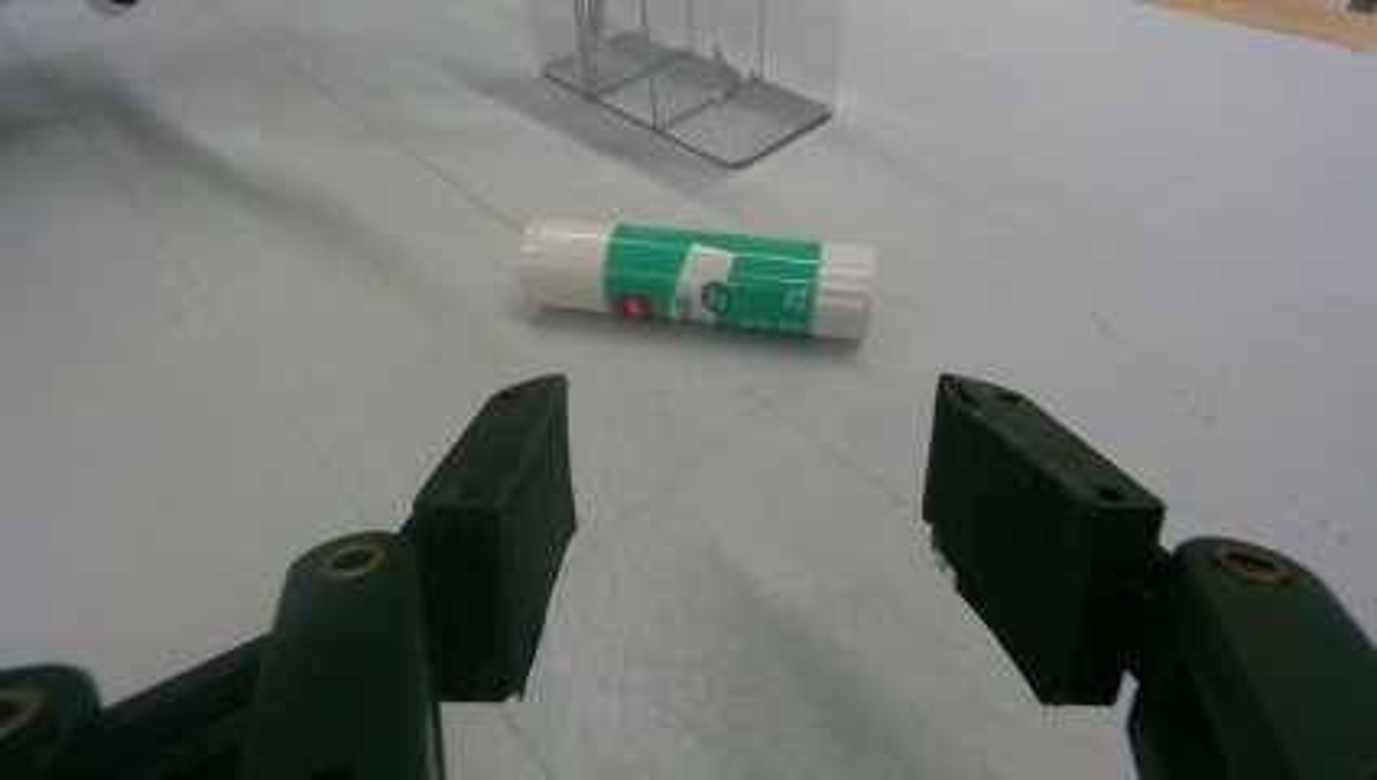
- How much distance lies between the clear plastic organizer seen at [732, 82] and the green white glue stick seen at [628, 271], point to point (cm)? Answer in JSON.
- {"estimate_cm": 8}
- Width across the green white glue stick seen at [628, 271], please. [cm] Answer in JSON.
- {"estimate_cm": 2}
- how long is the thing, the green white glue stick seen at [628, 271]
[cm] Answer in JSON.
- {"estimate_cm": 9}
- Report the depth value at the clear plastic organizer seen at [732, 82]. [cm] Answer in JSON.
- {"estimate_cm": 23}
